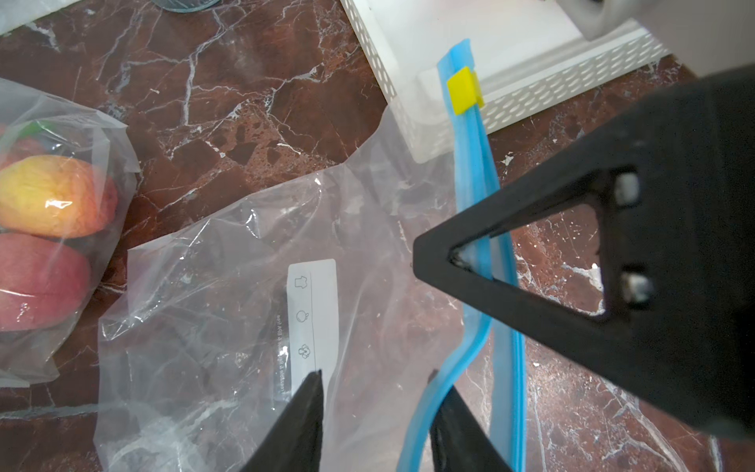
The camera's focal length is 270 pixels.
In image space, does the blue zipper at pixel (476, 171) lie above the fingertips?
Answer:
Yes.
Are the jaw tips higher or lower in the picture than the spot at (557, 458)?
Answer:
Higher.
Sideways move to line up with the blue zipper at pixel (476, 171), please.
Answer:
Right by 3.8 cm.
